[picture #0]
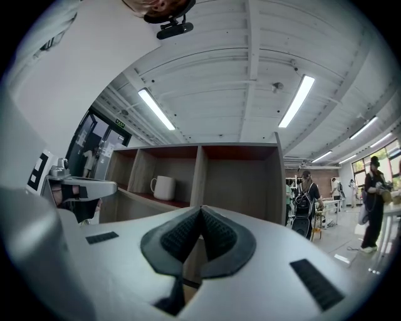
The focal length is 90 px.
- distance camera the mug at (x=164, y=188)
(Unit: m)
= 0.35
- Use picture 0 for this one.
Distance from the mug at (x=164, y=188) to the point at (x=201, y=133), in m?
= 2.98
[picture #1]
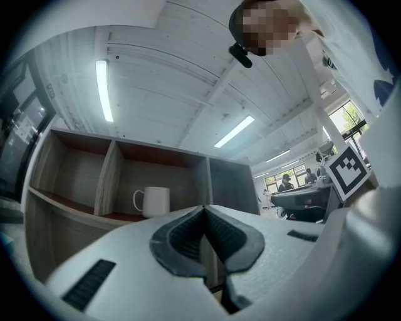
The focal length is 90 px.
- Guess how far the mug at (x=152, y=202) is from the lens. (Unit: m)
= 0.24
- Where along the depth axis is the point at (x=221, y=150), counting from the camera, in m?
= 3.57
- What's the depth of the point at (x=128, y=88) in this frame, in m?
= 1.28
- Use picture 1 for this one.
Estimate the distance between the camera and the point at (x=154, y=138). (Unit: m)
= 2.72
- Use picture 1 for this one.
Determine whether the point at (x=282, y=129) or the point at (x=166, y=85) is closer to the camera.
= point at (x=166, y=85)
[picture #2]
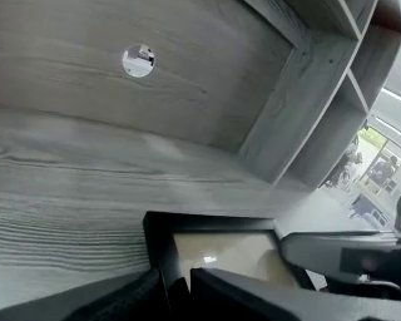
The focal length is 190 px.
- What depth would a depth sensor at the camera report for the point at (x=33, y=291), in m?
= 0.07
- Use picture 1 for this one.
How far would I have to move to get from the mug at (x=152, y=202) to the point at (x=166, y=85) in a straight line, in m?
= 1.94
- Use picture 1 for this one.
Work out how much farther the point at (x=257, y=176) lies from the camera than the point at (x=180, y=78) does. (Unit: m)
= 3.31
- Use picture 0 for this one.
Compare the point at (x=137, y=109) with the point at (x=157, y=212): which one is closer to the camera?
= point at (x=157, y=212)
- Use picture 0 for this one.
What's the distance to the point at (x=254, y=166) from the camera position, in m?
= 0.37
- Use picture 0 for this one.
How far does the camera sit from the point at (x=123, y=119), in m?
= 2.50
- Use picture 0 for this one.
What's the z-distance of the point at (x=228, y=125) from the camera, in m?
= 2.57
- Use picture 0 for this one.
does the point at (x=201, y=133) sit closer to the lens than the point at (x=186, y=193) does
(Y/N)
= N
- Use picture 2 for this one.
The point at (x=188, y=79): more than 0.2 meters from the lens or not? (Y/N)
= Y
